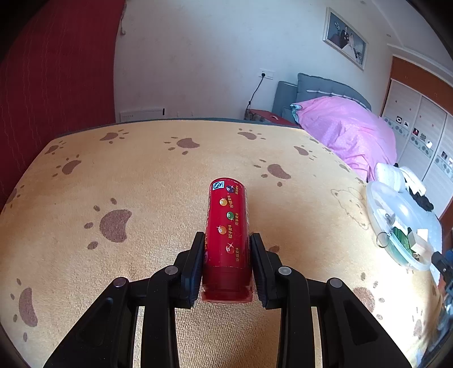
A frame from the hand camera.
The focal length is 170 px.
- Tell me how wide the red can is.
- 28 millimetres
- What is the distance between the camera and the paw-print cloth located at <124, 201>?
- 181 millimetres
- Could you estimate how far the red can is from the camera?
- 92 millimetres
